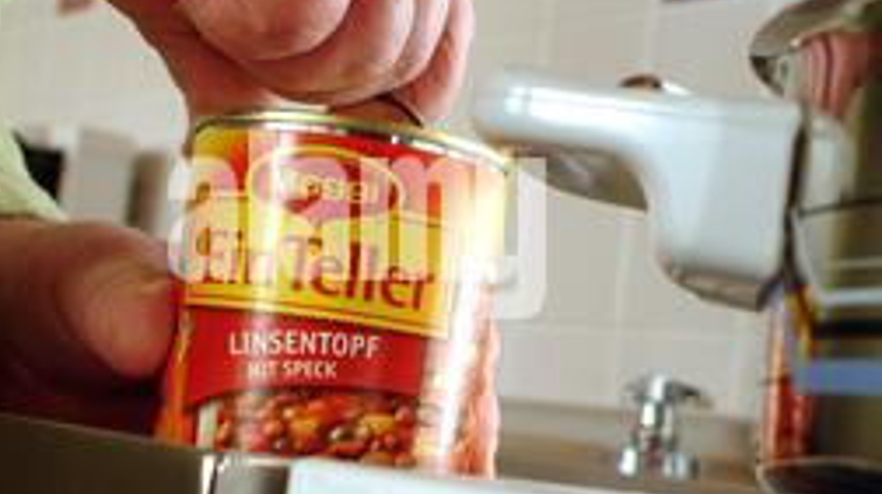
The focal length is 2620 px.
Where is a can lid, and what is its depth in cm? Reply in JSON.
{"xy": [358, 131], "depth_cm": 81.5}
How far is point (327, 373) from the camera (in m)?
0.80
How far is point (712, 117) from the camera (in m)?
0.70
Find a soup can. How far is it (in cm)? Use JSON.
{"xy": [337, 292], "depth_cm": 80.6}
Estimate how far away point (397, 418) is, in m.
0.81
